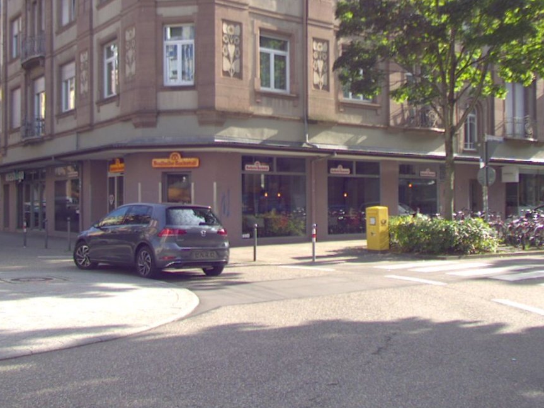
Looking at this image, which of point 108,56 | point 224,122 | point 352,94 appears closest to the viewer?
point 224,122

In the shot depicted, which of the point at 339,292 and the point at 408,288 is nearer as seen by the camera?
the point at 339,292

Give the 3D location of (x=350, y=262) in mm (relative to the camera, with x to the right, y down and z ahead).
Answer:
(2029, 1500, 16795)

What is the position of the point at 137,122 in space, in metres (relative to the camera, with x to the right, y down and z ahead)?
(-4.37, -2.57, 20.02)

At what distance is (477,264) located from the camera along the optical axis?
55.2 feet

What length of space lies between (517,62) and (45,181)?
71.0ft

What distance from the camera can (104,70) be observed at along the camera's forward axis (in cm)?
2280

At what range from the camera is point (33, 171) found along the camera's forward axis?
2811 centimetres

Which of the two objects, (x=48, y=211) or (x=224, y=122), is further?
(x=48, y=211)

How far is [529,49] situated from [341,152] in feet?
21.6

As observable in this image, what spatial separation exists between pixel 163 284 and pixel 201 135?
9569 millimetres

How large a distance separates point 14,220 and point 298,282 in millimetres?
22638

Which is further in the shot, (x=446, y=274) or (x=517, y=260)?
(x=517, y=260)

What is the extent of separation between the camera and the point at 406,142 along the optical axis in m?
25.8

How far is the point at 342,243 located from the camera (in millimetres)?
22308

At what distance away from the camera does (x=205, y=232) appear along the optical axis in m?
11.4

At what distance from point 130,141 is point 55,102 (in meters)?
7.43

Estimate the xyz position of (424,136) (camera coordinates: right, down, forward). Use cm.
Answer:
(624, -272, 2641)

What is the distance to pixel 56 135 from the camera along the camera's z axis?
26.2 meters

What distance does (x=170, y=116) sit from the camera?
19946 millimetres

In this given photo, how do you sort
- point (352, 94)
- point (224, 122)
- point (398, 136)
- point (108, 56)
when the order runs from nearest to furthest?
point (224, 122) → point (352, 94) → point (108, 56) → point (398, 136)

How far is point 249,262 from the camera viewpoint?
54.5 ft

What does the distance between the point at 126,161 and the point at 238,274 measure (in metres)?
8.91
